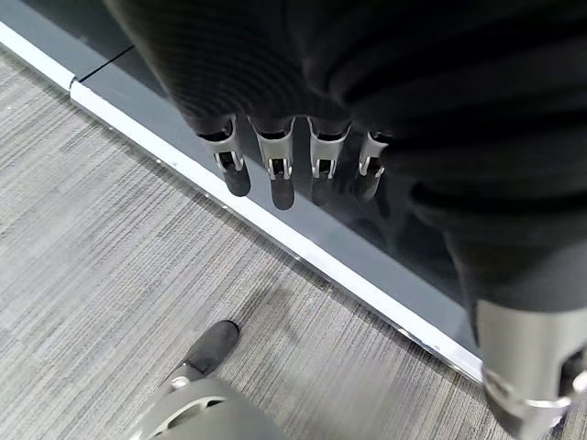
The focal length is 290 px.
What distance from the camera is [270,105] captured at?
7.9 cm

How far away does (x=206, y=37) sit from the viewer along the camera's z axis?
61 millimetres

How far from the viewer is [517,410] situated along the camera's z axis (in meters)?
0.078

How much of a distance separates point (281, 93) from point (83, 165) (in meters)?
0.698

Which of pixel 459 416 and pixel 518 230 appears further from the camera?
pixel 459 416

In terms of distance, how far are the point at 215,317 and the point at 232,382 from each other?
12.3 centimetres

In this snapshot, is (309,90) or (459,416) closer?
(309,90)

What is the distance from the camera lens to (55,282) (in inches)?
21.37

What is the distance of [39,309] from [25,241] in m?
0.136

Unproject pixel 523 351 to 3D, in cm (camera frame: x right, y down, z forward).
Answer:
(5.4, 2.8, 6.9)

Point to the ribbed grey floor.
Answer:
(101, 256)

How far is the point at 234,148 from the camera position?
0.139 meters

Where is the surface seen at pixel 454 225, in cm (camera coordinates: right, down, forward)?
(3.3, -0.2, 6.2)

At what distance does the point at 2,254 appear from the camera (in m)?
0.541

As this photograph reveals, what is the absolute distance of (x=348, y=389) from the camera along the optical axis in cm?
56.1

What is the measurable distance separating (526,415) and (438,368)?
0.609 meters

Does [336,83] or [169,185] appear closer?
[336,83]

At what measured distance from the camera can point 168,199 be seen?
1.993ft
